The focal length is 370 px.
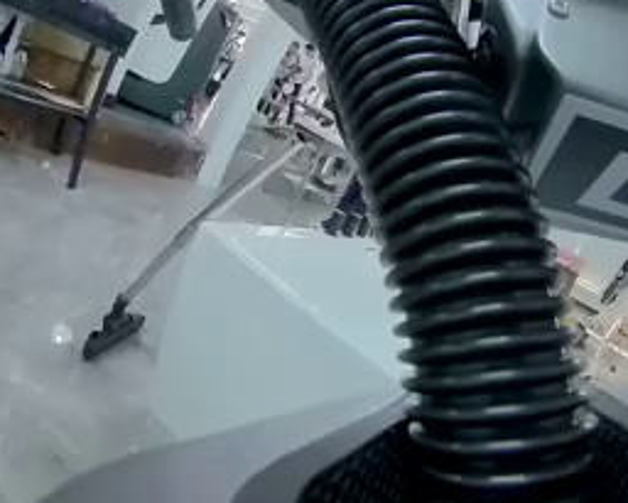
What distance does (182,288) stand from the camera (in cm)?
97.9

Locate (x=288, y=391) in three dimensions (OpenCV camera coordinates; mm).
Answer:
(-63, 278, 787)

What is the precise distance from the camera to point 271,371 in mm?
812

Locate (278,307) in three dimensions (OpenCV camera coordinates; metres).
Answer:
(-0.072, 0.111, 0.793)

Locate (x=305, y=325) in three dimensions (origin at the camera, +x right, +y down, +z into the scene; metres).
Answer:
(-0.019, 0.139, 0.753)

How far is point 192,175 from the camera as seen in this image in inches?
121.22

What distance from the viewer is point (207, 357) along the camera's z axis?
93.3 centimetres

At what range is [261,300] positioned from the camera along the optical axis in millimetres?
820

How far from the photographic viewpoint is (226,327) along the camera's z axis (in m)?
0.886

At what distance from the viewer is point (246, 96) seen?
9.731 ft

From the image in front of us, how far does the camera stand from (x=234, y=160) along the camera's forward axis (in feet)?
11.292

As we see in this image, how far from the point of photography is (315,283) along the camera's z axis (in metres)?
0.882
